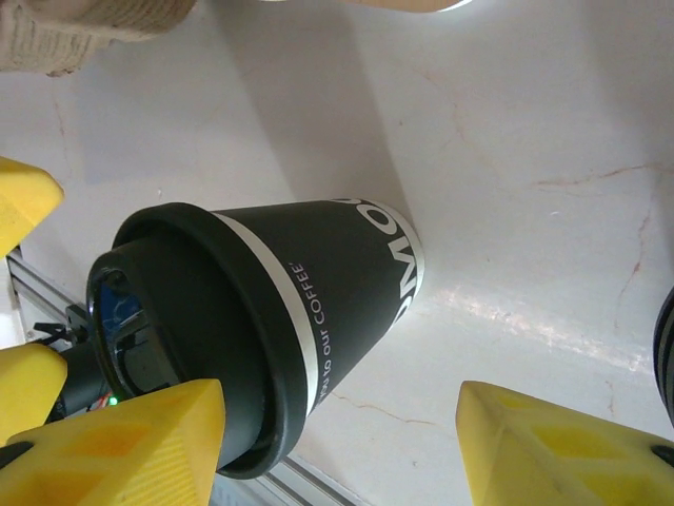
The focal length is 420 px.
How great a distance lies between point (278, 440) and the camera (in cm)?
11.0

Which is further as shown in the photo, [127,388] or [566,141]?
[566,141]

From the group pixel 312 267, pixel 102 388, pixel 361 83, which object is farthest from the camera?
pixel 102 388

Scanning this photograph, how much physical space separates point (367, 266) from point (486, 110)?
0.078 m

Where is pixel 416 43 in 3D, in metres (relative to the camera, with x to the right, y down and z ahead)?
(0.034, -0.086, 0.170)

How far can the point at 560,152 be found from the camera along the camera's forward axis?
0.148 m

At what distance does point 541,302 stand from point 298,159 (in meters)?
0.137

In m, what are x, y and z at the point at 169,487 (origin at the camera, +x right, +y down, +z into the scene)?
(-0.027, 0.038, 0.067)

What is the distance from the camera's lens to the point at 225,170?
26.2 centimetres

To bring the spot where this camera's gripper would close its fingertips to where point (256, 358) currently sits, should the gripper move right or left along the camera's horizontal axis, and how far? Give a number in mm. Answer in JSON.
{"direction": "left", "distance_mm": 21}

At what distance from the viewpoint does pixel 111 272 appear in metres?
0.116

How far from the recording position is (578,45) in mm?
138

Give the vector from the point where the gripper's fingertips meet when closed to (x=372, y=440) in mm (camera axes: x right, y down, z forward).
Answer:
(21, 77, 150)

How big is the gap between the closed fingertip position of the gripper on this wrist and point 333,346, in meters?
0.029

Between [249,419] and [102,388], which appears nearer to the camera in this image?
[249,419]

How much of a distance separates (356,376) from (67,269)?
0.402 meters

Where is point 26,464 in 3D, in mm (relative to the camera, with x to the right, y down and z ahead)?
(-44, 30, 58)

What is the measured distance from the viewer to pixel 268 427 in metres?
0.110

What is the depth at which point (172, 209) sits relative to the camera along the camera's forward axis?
117mm

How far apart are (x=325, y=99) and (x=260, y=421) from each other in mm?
153

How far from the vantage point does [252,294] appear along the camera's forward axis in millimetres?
104

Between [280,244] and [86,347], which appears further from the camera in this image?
[86,347]

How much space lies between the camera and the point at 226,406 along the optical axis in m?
0.098

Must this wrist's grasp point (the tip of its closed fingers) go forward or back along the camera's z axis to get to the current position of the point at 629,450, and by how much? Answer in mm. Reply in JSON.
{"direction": "back", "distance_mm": 32}

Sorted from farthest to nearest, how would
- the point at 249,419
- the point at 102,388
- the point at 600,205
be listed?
the point at 102,388 → the point at 600,205 → the point at 249,419

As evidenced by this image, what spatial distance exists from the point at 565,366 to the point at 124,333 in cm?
16.3
